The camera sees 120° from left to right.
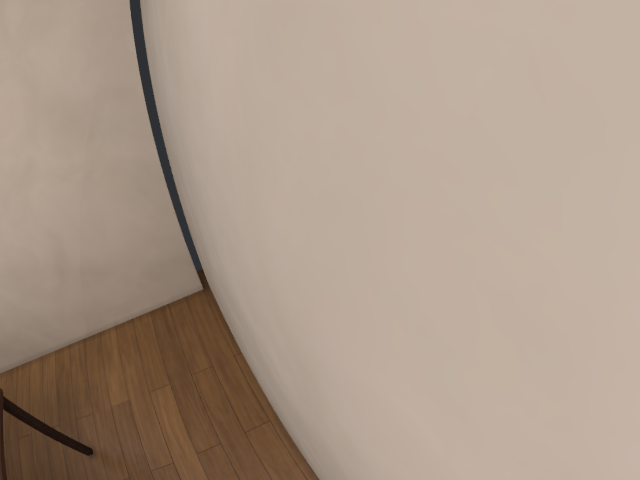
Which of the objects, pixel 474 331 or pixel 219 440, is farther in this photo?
pixel 219 440

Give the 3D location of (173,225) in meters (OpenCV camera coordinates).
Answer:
(-0.845, -0.084, 1.629)

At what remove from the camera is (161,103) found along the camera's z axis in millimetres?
873

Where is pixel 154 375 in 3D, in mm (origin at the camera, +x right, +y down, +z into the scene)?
(-966, 791, 1486)

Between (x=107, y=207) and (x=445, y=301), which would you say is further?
(x=107, y=207)

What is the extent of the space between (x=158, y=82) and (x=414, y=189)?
1.005m

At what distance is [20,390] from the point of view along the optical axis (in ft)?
3.929

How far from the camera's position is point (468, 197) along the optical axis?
70 millimetres

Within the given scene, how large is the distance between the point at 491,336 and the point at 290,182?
0.407ft

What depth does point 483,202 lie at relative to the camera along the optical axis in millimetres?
67

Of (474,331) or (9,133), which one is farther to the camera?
(9,133)

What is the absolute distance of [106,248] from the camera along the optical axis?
1440 millimetres

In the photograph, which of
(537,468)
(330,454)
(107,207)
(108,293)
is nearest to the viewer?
(537,468)

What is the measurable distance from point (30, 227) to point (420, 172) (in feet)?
6.041

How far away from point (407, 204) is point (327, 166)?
45 mm

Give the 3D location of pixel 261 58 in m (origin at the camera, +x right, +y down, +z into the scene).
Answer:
(-0.031, -0.095, 0.139)

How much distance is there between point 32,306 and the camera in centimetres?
126.9

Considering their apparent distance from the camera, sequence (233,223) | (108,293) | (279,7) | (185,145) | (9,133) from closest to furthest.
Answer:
(279,7)
(233,223)
(185,145)
(9,133)
(108,293)

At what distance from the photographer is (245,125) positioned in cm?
19.5

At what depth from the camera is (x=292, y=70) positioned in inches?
4.67

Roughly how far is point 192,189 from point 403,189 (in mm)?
695

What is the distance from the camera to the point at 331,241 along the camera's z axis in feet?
0.480

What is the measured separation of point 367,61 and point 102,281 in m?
1.983
